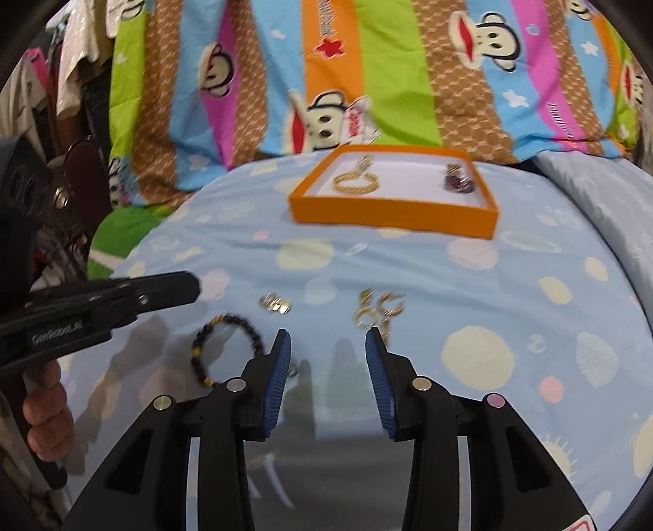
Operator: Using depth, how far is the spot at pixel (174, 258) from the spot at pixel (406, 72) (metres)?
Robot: 0.56m
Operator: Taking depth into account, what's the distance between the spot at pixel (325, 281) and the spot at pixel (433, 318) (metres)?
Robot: 0.09m
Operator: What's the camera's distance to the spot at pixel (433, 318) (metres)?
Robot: 0.16m
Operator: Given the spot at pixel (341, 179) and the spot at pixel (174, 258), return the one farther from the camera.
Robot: the spot at pixel (341, 179)
